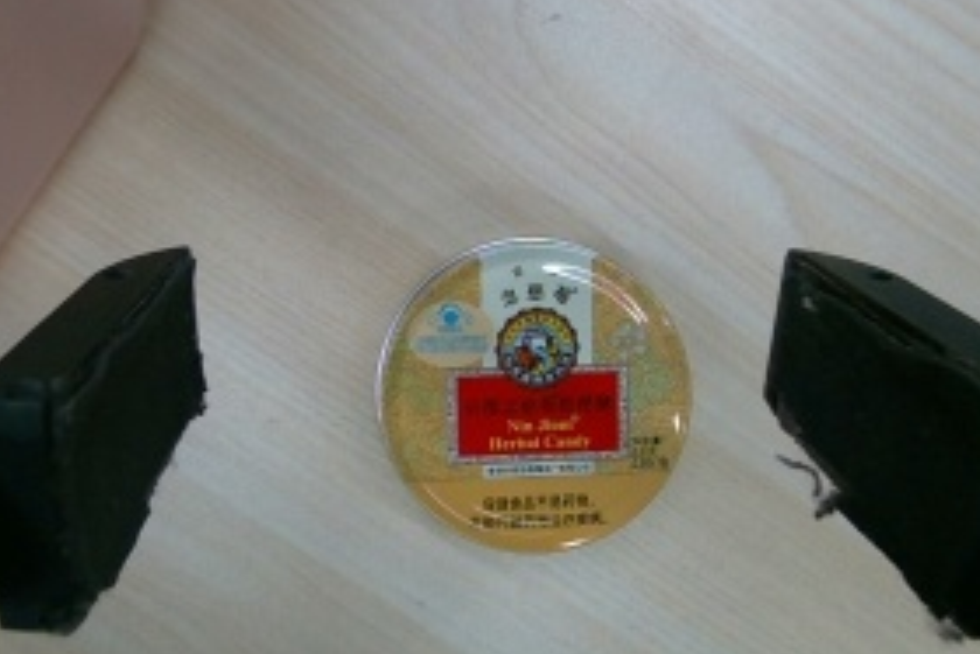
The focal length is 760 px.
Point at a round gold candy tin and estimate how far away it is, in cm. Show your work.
Location: (533, 389)
Endpoints: (423, 286), (643, 506)
Size in the image = √((643 - 423)² + (506 - 286)²) = 311 px
Actual size ≈ 7.0 cm
Distance from the camera = focal length · actual size / size in the image = 760 · 7.0 / 311 = 17.1 cm
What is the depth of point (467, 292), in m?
0.166
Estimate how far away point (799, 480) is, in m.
0.195
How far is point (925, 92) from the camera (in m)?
0.193
